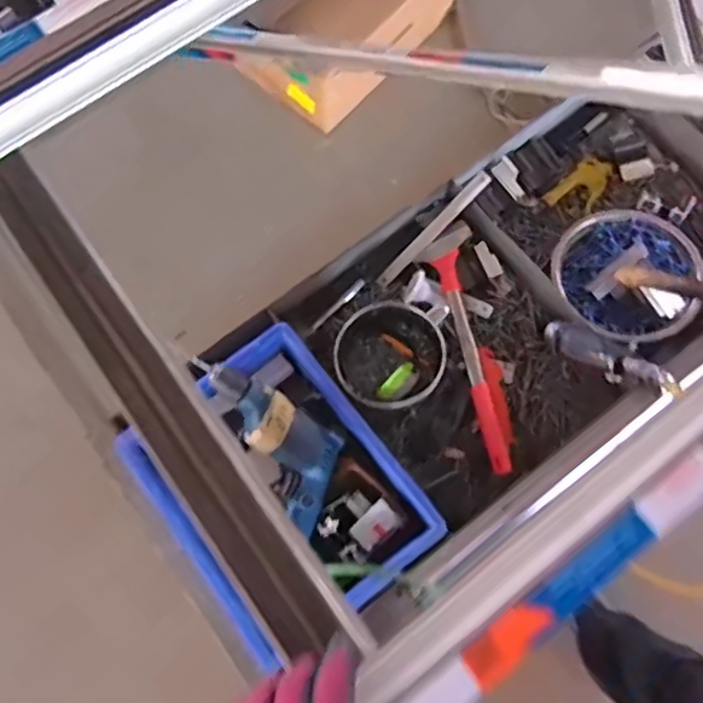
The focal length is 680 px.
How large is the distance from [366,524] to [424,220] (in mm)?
449

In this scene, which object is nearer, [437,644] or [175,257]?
[437,644]

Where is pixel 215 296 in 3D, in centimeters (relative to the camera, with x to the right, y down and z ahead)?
(-29.5, -11.9, 146.7)

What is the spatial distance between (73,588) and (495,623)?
3.107ft

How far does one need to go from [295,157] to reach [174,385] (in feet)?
3.170

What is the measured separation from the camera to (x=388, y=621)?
649 millimetres

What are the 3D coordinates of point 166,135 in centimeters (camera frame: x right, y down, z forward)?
(-38.2, -44.4, 139.3)

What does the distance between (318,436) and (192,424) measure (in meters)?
0.258

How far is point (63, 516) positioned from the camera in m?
1.201

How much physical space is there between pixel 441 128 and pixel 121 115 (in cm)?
71.6

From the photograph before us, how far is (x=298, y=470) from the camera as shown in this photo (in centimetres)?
83.8

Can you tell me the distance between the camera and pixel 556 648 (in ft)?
4.276

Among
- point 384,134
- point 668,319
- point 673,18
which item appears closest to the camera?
point 668,319

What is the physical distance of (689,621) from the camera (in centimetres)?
123.1

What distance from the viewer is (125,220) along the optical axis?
138.9 cm

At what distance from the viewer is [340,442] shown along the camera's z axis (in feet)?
2.838

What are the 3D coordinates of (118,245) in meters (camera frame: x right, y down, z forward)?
(-0.477, -0.217, 1.388)

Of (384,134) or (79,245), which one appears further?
(384,134)

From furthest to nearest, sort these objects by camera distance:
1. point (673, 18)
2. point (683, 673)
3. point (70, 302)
point (673, 18) → point (683, 673) → point (70, 302)

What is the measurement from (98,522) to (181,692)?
33.2cm

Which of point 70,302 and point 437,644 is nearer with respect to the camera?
point 437,644

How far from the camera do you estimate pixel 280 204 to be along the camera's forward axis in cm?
148.1

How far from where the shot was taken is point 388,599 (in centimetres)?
65.9
